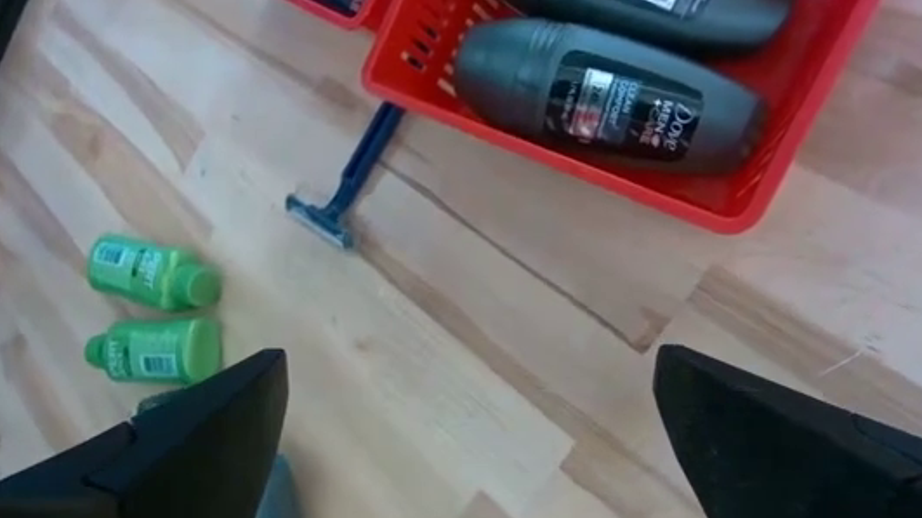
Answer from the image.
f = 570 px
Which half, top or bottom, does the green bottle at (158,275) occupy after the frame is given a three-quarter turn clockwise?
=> bottom
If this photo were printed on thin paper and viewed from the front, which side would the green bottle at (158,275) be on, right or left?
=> left
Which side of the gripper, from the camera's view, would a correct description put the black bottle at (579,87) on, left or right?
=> right
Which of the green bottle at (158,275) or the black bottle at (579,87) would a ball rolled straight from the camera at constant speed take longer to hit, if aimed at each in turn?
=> the green bottle
